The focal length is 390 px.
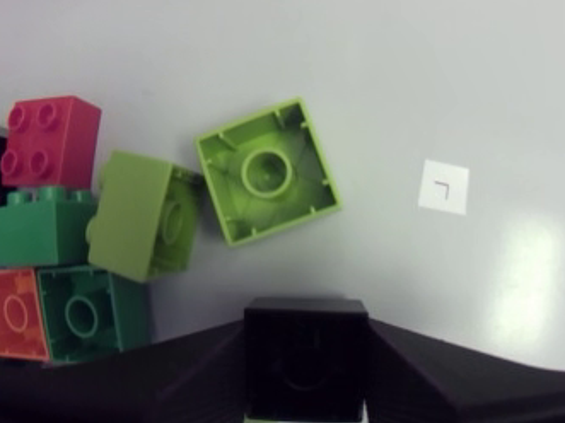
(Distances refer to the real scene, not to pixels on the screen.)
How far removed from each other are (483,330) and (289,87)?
0.103 meters

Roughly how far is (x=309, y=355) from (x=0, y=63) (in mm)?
187

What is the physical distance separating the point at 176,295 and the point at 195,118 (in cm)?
6.0

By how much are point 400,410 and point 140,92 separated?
0.127 m

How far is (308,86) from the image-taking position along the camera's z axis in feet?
0.400

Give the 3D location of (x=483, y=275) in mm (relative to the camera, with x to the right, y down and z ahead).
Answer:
(65, 20, 112)

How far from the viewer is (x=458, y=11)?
0.382 feet

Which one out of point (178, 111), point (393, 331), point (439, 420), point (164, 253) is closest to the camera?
point (439, 420)

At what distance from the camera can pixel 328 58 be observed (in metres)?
0.121

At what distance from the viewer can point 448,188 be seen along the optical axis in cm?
11.5

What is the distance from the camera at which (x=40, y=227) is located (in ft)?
0.324

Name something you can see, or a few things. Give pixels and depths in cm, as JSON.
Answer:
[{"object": "light green brick", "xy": [267, 169], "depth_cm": 10.5}, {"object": "black brick", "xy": [306, 357], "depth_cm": 9.6}]

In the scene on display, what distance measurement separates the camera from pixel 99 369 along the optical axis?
56mm

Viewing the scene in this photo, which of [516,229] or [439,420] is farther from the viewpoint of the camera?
[516,229]

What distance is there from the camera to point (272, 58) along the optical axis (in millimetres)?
124

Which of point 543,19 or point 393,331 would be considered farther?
point 543,19

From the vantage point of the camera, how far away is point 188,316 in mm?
124

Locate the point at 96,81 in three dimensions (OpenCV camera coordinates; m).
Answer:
(-0.072, -0.051, 0.132)
